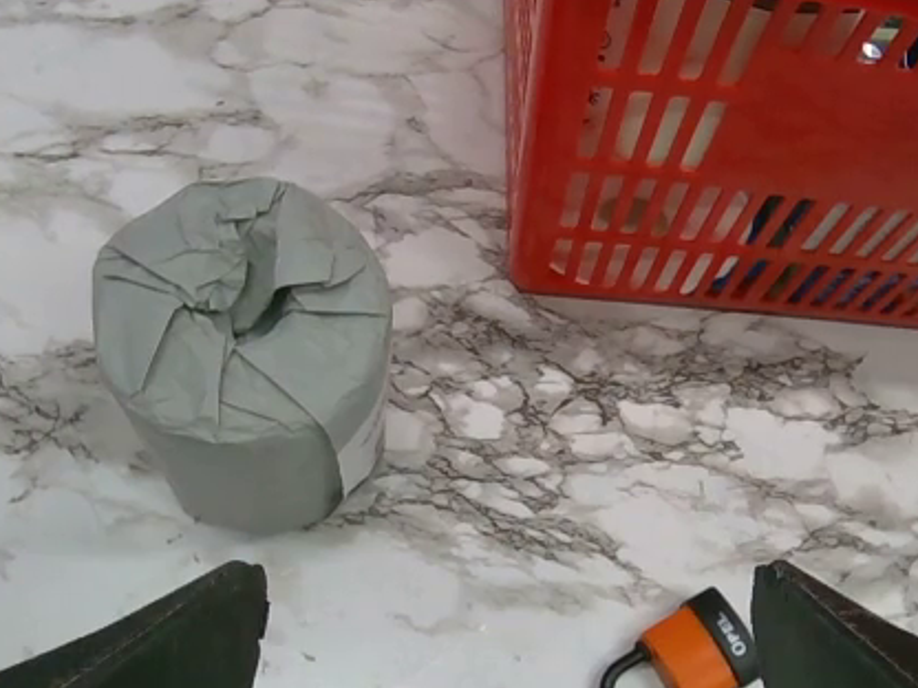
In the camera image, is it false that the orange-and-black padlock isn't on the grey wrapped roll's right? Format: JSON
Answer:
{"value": "yes"}
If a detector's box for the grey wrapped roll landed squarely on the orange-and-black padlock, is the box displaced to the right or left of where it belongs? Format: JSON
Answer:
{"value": "right"}
